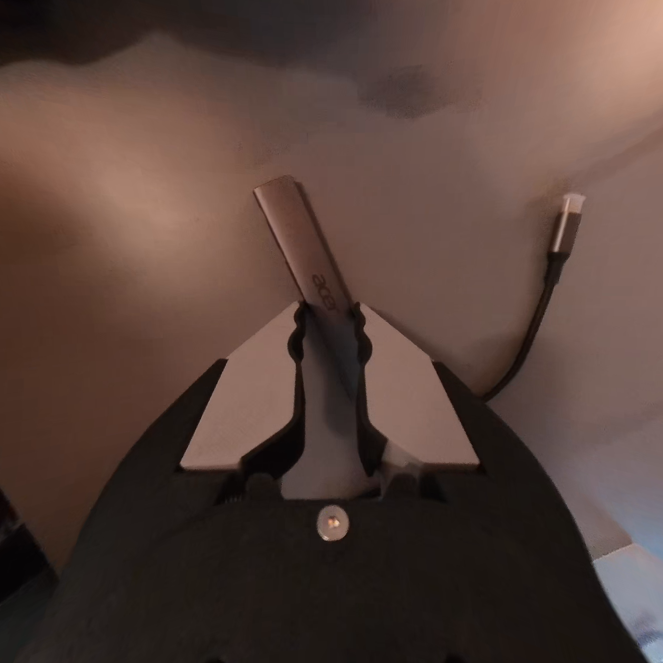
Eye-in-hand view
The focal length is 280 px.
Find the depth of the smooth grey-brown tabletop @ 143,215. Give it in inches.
Looks like 5.7 in.
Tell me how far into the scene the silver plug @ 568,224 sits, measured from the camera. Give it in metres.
Around 0.147 m.
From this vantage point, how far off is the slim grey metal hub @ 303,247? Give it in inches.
It's about 5.7 in away.
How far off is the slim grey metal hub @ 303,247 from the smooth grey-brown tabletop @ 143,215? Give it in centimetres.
Close to 8.4 cm.
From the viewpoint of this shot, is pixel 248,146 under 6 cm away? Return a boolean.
false
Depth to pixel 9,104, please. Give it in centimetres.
13.3 cm.
